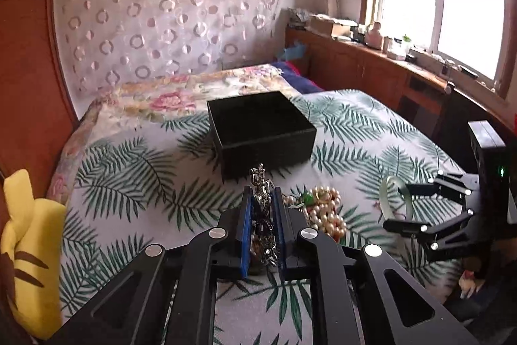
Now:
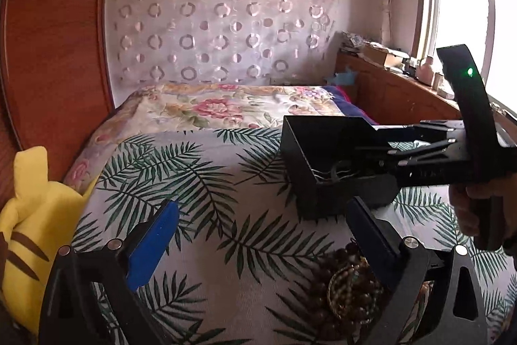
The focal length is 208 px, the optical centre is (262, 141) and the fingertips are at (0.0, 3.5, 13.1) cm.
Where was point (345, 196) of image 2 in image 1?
[259, 158]
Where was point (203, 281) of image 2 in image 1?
[154, 236]
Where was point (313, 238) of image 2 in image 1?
[234, 194]
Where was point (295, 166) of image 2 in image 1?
[215, 140]
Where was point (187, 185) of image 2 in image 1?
[140, 170]
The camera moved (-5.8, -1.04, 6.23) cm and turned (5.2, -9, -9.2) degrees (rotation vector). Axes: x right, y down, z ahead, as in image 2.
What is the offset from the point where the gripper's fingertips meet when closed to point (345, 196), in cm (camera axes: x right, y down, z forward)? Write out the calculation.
Match in image 1: (259, 158)
Lens distortion: too large to triangulate
Depth by eye ~ 18.9 cm
Right of the camera ~ 8.2 cm
Down from the camera ~ 5.5 cm
Offset = (right, down, depth) - fingertips = (8.2, 5.5, 18.9) - (0.0, 3.5, 13.1) = (8.2, 2.0, 5.8) cm
Between the fingers? no
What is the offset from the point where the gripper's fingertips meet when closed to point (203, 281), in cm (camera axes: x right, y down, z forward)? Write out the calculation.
Match in image 1: (154, 236)
Lens distortion: too large to triangulate
Depth by eye ~ 13.9 cm
Right of the camera ~ -4.9 cm
Down from the camera ~ 11.6 cm
Offset = (right, down, depth) - fingertips = (-4.9, 11.6, 13.9) - (0.0, 3.5, 13.1) = (-4.9, 8.1, 0.8) cm
Between the fingers? no
